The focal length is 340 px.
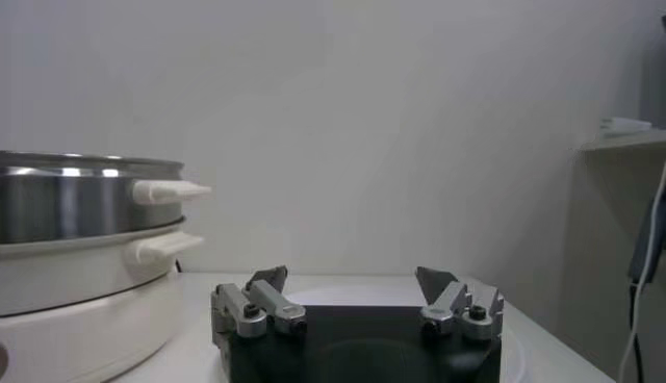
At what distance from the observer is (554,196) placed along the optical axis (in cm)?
77.2

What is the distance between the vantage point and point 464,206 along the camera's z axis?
758 millimetres

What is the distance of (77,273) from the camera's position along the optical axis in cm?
30.9

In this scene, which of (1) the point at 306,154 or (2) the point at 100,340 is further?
(1) the point at 306,154

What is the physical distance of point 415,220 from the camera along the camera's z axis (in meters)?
0.751

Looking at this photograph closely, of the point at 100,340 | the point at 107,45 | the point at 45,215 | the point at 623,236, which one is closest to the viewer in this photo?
the point at 45,215

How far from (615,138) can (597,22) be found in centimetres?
27.8

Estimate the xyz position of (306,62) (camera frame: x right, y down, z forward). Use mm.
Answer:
(-64, -275, 719)

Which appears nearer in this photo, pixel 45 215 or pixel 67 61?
pixel 45 215

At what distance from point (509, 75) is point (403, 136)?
10.78 inches

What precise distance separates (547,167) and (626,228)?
0.246 metres

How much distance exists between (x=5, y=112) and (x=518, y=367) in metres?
1.019

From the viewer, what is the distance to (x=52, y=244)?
28.8 centimetres

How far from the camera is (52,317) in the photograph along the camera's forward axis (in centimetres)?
29.3

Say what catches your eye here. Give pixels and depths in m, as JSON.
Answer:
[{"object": "steamer", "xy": [73, 199], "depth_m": 0.297}]

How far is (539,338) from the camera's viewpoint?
1.505ft

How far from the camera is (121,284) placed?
34.4 cm

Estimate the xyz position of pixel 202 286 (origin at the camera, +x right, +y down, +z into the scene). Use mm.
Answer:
(-253, 176, 638)
